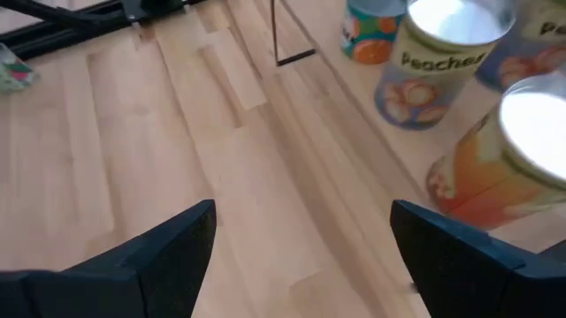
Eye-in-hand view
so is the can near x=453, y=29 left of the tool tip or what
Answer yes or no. no
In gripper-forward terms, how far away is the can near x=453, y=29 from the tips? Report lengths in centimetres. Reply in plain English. Looking down the gripper's axis, the fingertips are behind the can near x=453, y=29 by 10.8 cm.
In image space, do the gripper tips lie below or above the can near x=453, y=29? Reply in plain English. In the 2D image, the gripper tips are below the can near x=453, y=29.
